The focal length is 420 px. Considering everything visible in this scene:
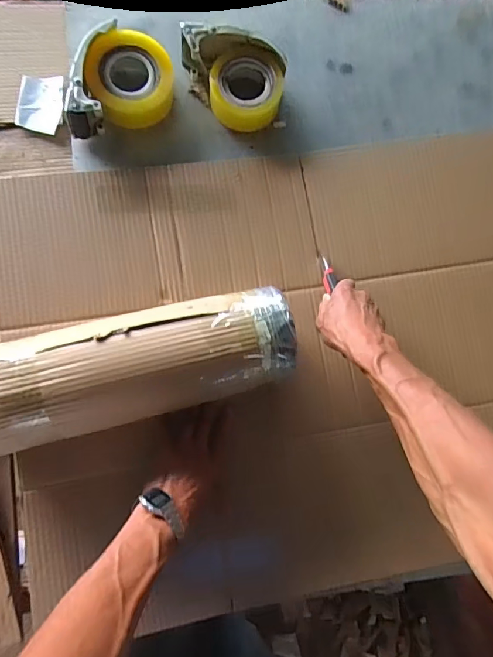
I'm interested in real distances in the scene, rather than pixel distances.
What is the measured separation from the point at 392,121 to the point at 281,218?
0.247 m

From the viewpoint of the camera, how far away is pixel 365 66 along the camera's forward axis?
68.2cm

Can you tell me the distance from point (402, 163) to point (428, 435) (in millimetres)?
482

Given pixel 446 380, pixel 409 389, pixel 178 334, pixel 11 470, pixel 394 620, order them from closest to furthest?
pixel 409 389, pixel 178 334, pixel 11 470, pixel 446 380, pixel 394 620

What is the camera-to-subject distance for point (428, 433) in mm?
367

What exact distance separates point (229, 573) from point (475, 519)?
395mm

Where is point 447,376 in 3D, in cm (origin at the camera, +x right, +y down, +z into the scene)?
(31.4, 7.4, 65.6)

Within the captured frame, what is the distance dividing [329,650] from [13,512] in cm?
118.8

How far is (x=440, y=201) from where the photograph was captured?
2.213ft

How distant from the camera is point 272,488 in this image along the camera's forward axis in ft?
2.056

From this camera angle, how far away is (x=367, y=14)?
68.9 cm

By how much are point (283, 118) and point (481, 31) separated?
0.370 m

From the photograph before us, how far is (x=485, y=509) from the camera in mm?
311

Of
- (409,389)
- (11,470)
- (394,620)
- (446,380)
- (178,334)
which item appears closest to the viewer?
(409,389)

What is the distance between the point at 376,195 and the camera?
664 mm

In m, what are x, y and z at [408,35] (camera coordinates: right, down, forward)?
(0.267, -0.483, 0.693)

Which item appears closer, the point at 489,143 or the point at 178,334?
the point at 178,334

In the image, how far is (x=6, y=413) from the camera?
45.8cm

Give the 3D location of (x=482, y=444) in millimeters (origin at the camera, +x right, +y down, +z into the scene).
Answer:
(188, 92, 335)

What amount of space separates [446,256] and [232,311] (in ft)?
1.223

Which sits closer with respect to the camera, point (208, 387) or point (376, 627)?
point (208, 387)

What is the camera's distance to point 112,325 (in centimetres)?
48.9

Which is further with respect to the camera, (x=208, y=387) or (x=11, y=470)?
(x=11, y=470)
